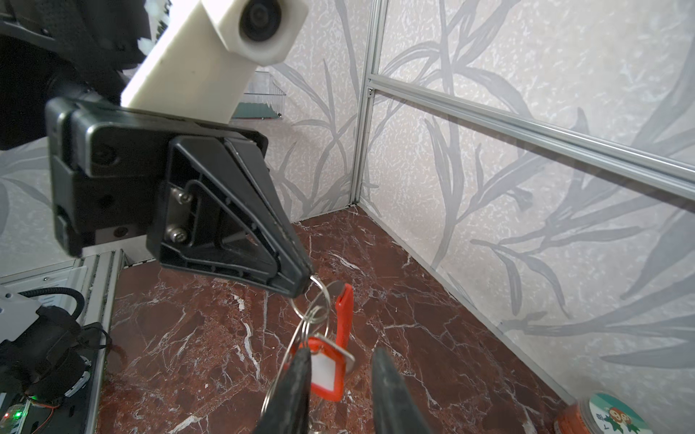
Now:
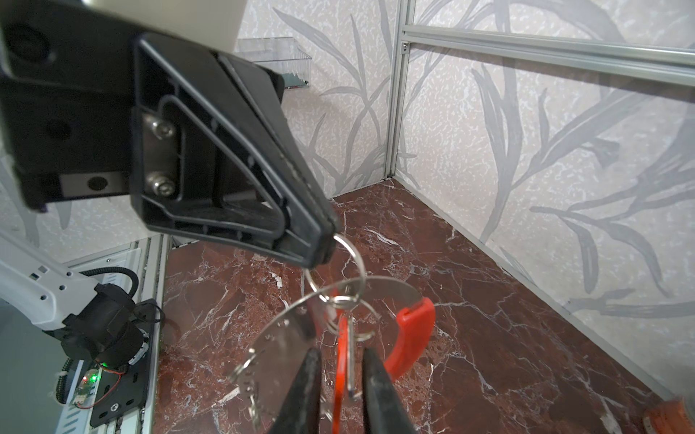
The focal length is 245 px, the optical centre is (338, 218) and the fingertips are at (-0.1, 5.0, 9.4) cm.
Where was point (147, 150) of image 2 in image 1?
[170, 212]
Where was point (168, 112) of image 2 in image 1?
[191, 189]
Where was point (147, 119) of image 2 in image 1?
[173, 191]
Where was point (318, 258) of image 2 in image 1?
[299, 291]
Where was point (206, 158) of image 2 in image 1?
[213, 215]
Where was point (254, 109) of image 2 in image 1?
[254, 186]
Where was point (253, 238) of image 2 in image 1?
[251, 276]
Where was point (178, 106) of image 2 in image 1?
[200, 186]
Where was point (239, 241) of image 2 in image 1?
[239, 277]
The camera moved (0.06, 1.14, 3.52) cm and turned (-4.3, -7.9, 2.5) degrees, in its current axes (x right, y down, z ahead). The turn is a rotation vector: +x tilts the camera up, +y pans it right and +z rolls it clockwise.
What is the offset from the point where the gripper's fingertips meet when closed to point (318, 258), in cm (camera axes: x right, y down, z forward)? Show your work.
Match in image 1: (299, 291)
Lens distortion: small, but non-square pixels can throw off triangulation
Estimated depth ≈ 7.3 cm
Right of the camera = (x − centre x) × depth ÷ focal length = (318 − 338) × 7.3 ÷ 245 = -0.6 cm
Down from the camera = (y − centre y) × depth ÷ focal length = (258 − 218) × 7.3 ÷ 245 = 1.2 cm
Offset = (right, down, depth) − fingertips = (-0.6, 1.2, 7.3) − (-0.1, 5.0, 9.4) = (-0.5, -3.8, -2.1) cm
Would closing now pinch that exact spot? no
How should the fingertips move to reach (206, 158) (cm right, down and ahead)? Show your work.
Match in image 1: (213, 215)
Lens distortion: small, but non-square pixels can throw off triangulation
Estimated depth ≈ 9.4 cm
Right of the camera = (x − centre x) × depth ÷ focal length = (206 − 338) × 9.4 ÷ 245 = -5.1 cm
Down from the camera = (y − centre y) × depth ÷ focal length = (158 − 218) × 9.4 ÷ 245 = -2.3 cm
Offset = (right, down, depth) − fingertips = (-5.1, -2.3, 9.4) − (-0.1, 5.0, 9.4) = (-5.0, -7.3, 0.0) cm
Would closing now pinch that exact spot? no
